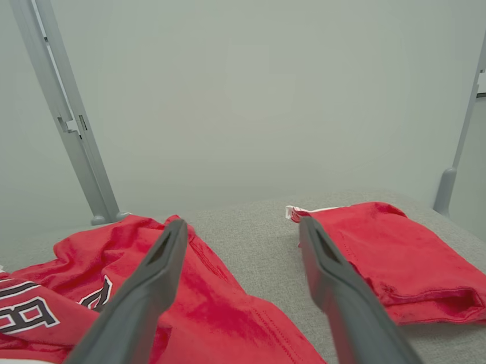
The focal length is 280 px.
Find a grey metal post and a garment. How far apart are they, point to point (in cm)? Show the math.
Grey metal post: pixel (88, 158), depth: about 70.3 cm
Garment: pixel (234, 359), depth: about 20.0 cm
Offset in the image plane: about 42.3 cm
Depth offset = 70.3 - 20.0 = 50.3 cm
Total distance = sqrt(offset in the image plane^2 + depth offset^2) = sqrt(42.3^2 + 50.3^2) = 65.7 cm
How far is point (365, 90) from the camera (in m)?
0.684
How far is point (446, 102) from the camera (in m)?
0.712
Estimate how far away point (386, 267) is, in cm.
24.9
